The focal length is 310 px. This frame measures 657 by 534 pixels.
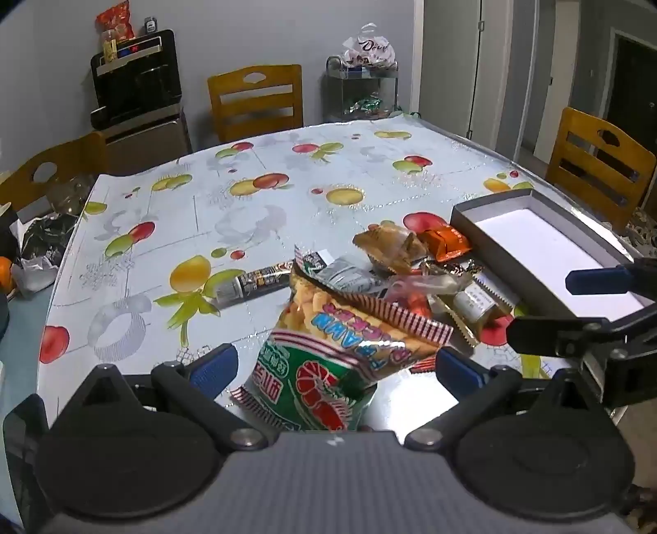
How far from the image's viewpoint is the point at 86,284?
0.317 metres

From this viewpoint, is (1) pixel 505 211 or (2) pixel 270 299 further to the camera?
(1) pixel 505 211

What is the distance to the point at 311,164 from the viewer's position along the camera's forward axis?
0.535 m

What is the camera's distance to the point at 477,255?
1.087ft

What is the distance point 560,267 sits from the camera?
12.50 inches

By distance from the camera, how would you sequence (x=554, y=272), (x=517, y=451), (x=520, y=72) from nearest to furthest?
(x=517, y=451) < (x=554, y=272) < (x=520, y=72)

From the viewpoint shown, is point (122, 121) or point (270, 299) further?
point (122, 121)

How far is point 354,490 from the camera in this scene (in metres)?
0.044

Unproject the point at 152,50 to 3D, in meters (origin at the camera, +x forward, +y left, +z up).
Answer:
(0.848, 0.765, 0.945)

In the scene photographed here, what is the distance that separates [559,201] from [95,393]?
0.596 metres

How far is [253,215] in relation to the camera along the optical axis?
41.5cm

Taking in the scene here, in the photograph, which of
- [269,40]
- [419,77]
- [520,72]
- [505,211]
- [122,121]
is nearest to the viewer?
[505,211]

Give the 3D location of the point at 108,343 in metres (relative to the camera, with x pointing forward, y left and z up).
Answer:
(0.252, 0.238, -0.072)

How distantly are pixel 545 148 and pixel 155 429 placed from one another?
3.741 meters

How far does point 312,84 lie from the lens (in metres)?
1.366

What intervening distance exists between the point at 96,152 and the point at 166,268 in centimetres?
48.1

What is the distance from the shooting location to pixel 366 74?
3.986 ft

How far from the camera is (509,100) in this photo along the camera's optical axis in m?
1.872

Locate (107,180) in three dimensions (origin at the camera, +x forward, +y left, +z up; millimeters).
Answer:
(525, 509, 212)

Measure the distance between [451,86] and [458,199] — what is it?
8.064 feet

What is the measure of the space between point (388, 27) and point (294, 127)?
33.09 inches

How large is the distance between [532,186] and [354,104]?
4.039 feet
